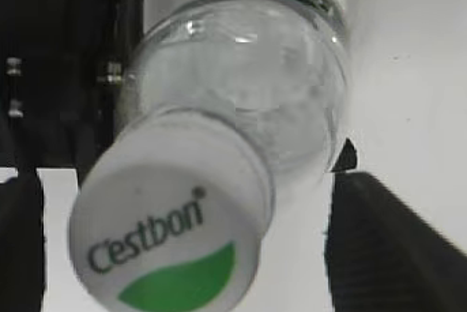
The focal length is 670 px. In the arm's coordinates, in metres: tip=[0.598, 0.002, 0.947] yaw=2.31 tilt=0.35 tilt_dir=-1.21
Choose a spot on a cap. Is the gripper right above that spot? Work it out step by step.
Cap: pixel (172, 228)
Where the gripper would land: (189, 224)
Error right in the image ≈ 0.004 m
Error up in the image ≈ 0.011 m
Image right, in the arm's axes = (cos(yaw), sin(yaw)) = (cos(2.31), sin(2.31)) = (-0.674, 0.739)
Image up, in the arm's axes = (-sin(yaw), cos(yaw)) = (-0.739, -0.674)
Move = error right × image right + error up × image up = 0.004 × (-0.674, 0.739) + 0.011 × (-0.739, -0.674) = (-0.011, -0.004) m
New position = tip + move = (0.598, 0.002) + (-0.011, -0.004) = (0.587, -0.002) m
Distance to move = √((-0.011)² + (-0.004)²) = 0.012 m
Lined up (within 0.02 m)? 0.012 < 0.02, so yes
